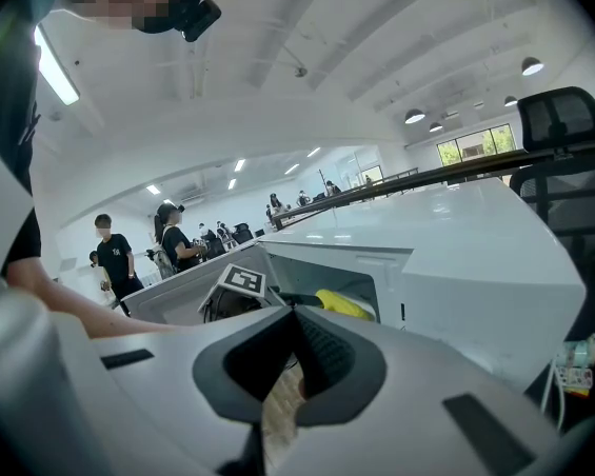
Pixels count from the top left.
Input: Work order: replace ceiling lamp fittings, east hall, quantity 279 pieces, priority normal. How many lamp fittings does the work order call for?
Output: 279 pieces
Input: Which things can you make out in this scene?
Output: There are several people, a black mesh chair, a big white piece of furniture, a black-and-white square marker, something yellow, ceiling lights and windows.
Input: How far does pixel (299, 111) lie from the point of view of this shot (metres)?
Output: approximately 2.915 m
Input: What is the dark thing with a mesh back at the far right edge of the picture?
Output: It is a black office chair.
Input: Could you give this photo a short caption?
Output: Gripper's view of a busy white workroom
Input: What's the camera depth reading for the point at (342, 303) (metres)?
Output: approximately 0.297 m
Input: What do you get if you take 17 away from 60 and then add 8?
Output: You get 51, since 60 minus 17 is 43 and 43 plus 8 is 51.
